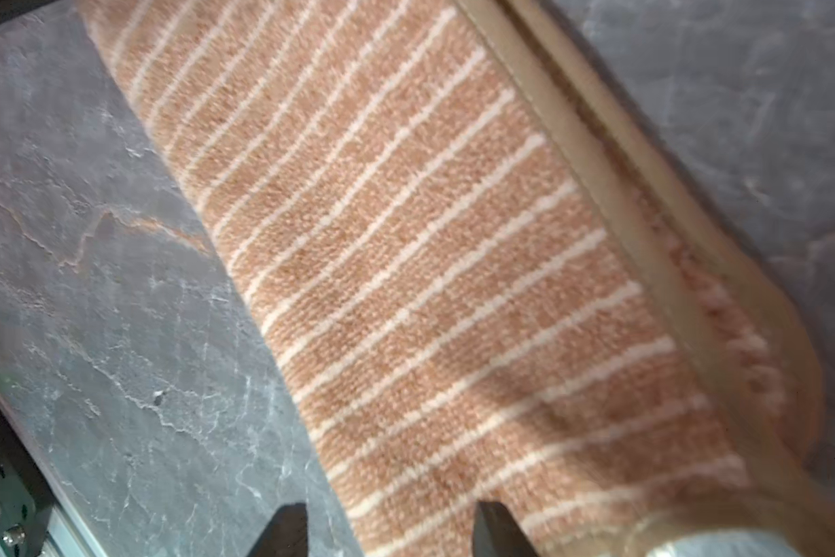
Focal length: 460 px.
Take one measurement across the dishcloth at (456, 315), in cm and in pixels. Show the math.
Real size ≈ 13.7 cm
Edge pixels: (295, 400), (689, 193)
Size in the image = √((689 - 295)² + (400 - 193)²) = 445 px
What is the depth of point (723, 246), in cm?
10.4
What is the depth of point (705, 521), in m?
0.108
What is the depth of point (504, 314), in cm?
12.9
